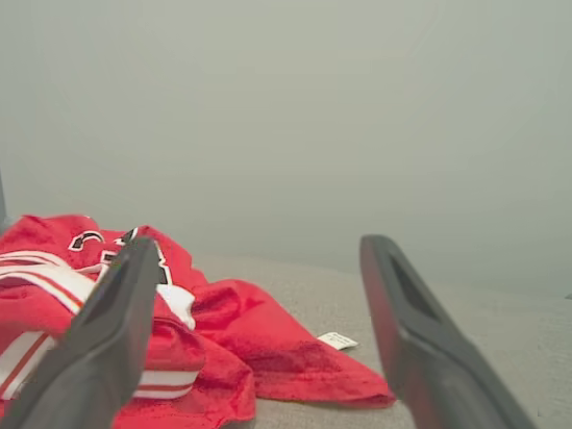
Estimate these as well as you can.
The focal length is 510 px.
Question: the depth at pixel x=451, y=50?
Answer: about 688 millimeters

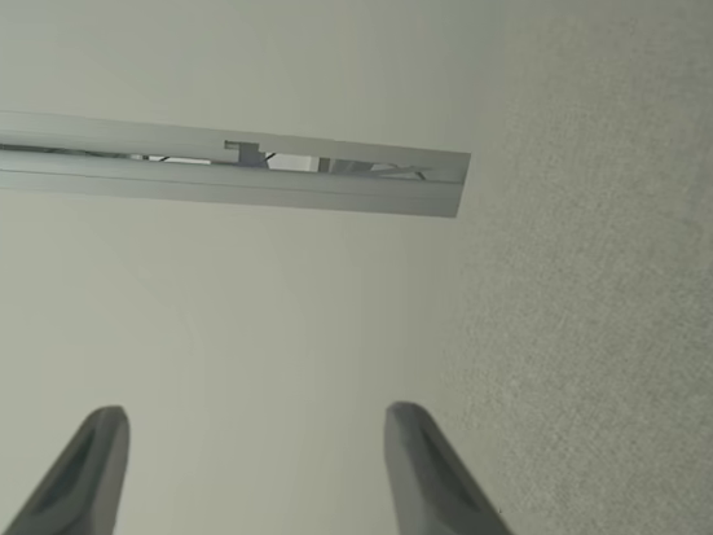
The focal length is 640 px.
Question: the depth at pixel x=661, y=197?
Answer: about 195 millimeters

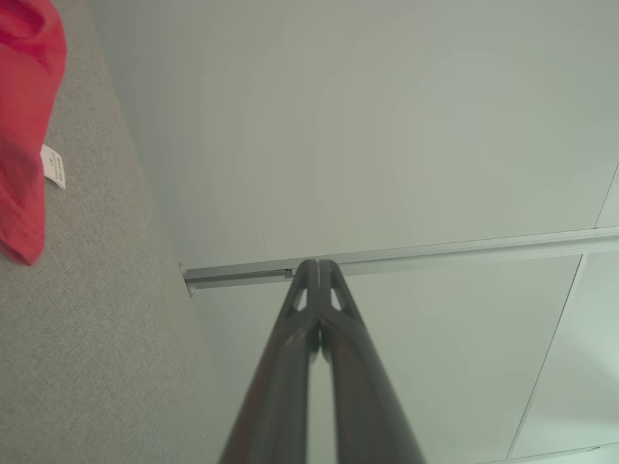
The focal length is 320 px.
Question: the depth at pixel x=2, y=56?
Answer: about 142 millimeters

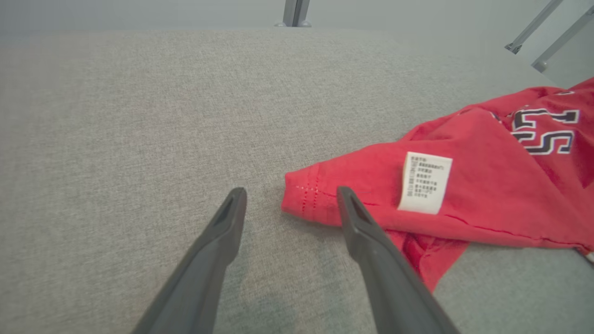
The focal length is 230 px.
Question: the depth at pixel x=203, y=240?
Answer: about 76 millimeters

